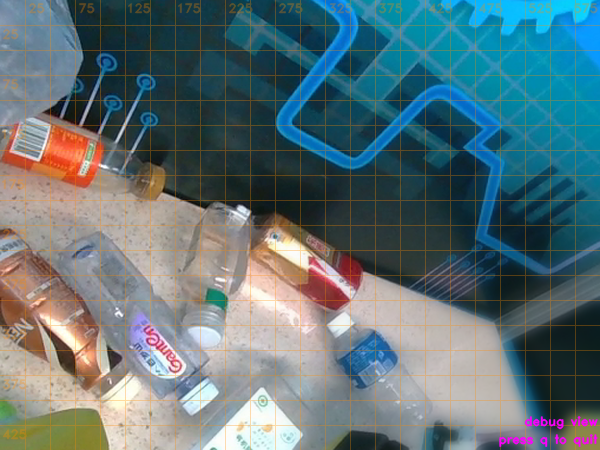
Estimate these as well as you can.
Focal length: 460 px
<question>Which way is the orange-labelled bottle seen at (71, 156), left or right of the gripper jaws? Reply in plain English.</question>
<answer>Pretty sure it's left.</answer>
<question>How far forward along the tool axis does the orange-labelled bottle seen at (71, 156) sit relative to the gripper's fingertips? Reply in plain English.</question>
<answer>About 36.0 centimeters.</answer>
